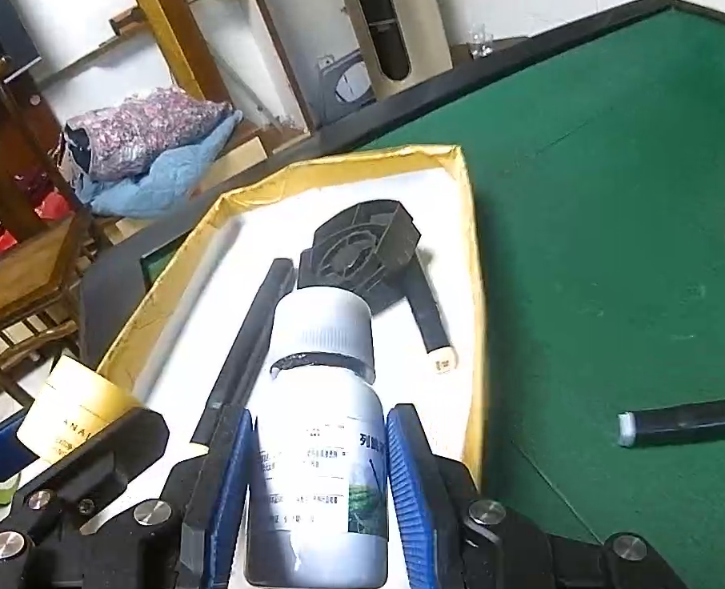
Depth reading at the white bottle at x=319, y=459 (inches)?
Answer: 3.9
Next: the spot at x=583, y=439 or the spot at x=290, y=70, which is closer to the camera?
Answer: spot at x=583, y=439
quick q: the spot at x=529, y=197 farther from cam than the spot at x=643, y=266? Yes or no?
Answer: Yes
Can you tell me which is farther away, the spot at x=620, y=60 or the spot at x=438, y=150?
Answer: spot at x=620, y=60
Depth to the spot at x=620, y=202, please. Measure in inches.
Answer: 10.5
I need the actual distance from the spot at x=620, y=202 to the white bottle at x=319, y=459, not the on-screen one. Measure in inches.
Answer: 9.9
